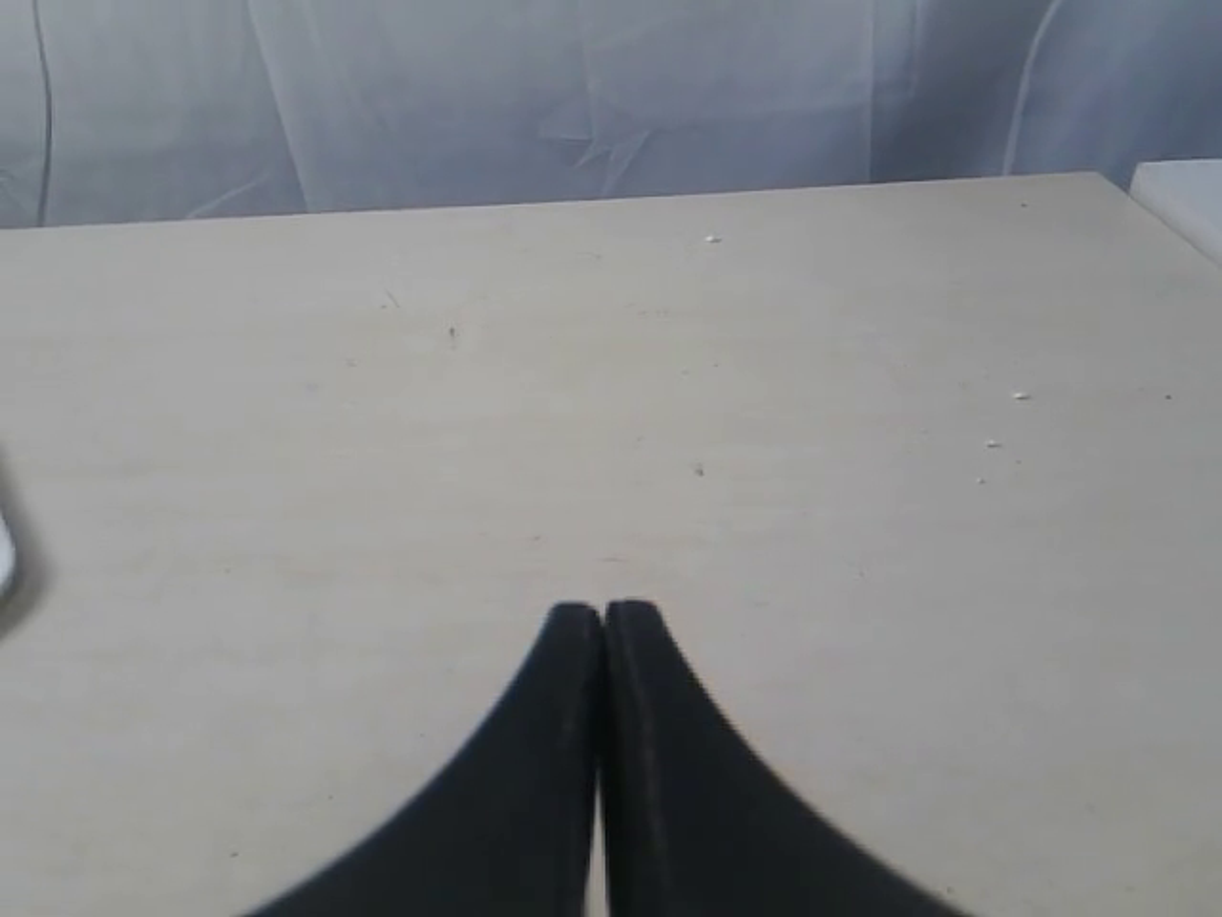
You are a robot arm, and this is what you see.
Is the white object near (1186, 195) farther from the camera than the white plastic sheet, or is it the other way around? The white plastic sheet
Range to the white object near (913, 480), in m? Around 0.413 m
